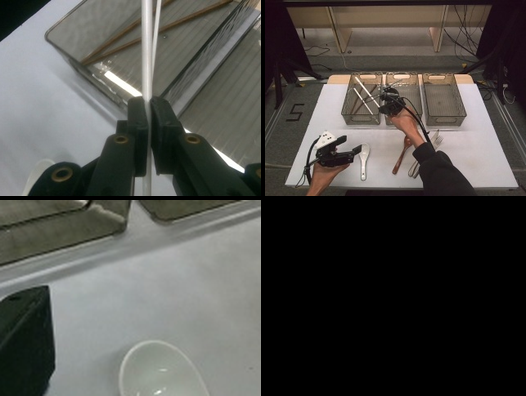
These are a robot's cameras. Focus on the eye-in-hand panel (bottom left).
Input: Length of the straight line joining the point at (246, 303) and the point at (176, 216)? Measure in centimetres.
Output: They're about 9.0 centimetres apart.
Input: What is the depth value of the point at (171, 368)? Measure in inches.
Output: Estimated at 7.2 inches.
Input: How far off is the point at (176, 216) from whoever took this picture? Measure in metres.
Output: The camera is 0.282 metres from the point at (176, 216).
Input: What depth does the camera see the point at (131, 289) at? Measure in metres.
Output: Looks like 0.234 metres.
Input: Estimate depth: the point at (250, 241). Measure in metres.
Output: 0.283 metres, roughly.
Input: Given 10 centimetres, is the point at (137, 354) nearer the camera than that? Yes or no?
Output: no
